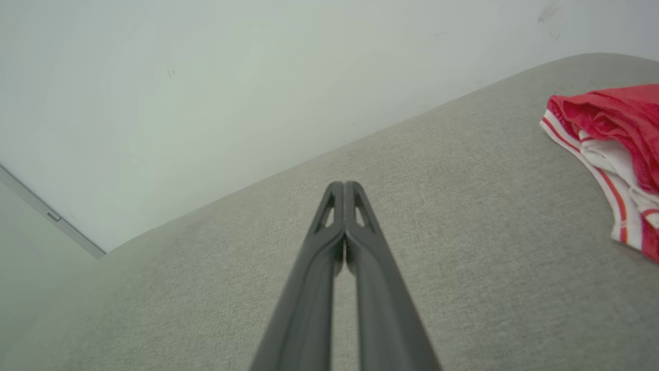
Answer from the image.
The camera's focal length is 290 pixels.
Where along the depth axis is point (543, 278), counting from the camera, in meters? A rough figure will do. 0.18 meters.
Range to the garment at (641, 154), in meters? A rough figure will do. Somewhere near 0.17 meters.
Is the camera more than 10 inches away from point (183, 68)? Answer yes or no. Yes.
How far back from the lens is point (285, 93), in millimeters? I'd estimate 635 millimeters.
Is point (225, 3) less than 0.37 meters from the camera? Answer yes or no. No.
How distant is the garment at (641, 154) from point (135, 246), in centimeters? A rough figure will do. Around 74 centimeters, point to point.
